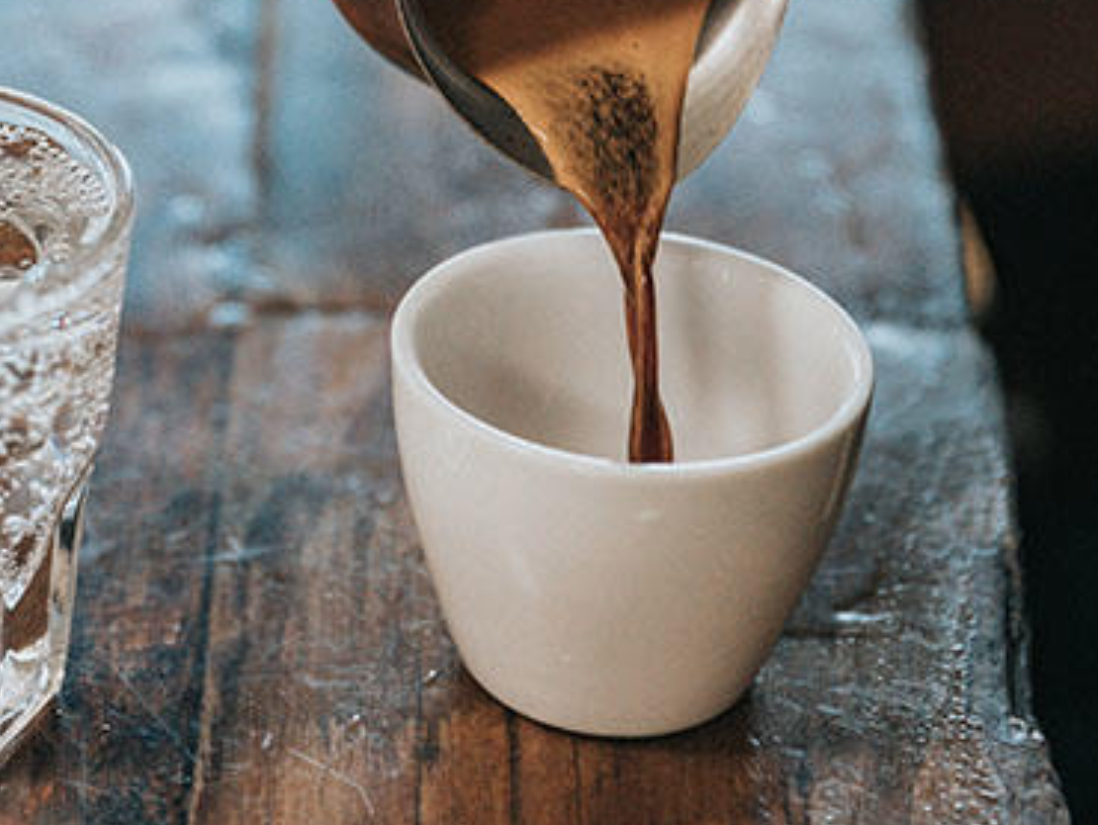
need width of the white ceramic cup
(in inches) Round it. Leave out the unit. 3
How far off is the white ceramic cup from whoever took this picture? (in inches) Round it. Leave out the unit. 17
